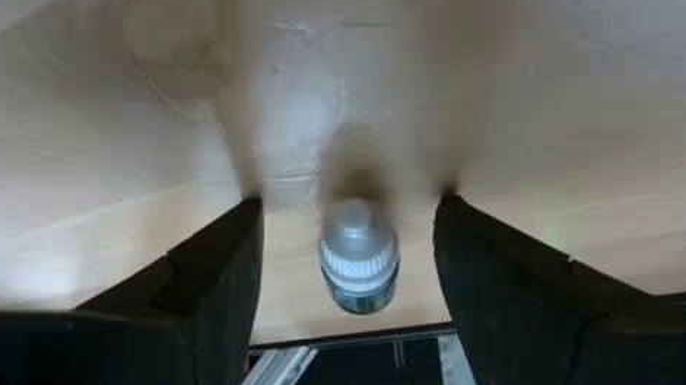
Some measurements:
> What lateral and vertical jog brings the TCP onto the line toward the white-capped bottle?
Right 0.5 centimeters, then down 0.5 centimeters
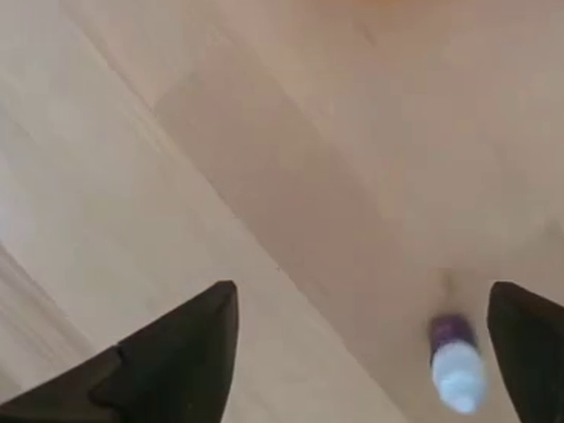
> What lateral and vertical jog brings the TCP onto the line toward the white cap at <455, 366>?
Right 3.3 centimeters, then down 4.9 centimeters
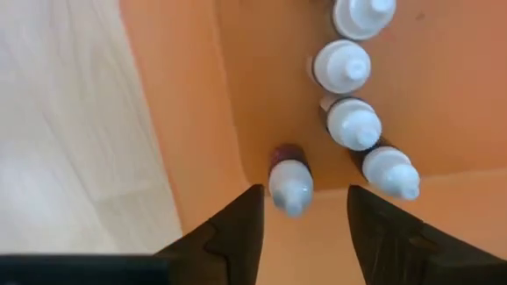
> What lateral and vertical jog brings the TCP onto the line toward the orange tray at <456, 79>?
Right 7.6 centimeters, then up 4.3 centimeters
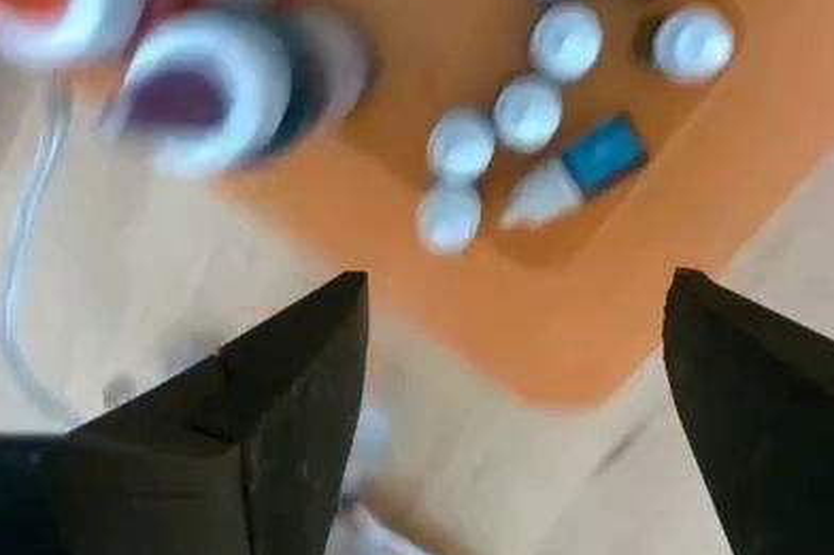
> What lateral and vertical jog brings the TCP onto the line toward the orange tray at <766, 32>?
Right 9.3 centimeters, then up 2.8 centimeters
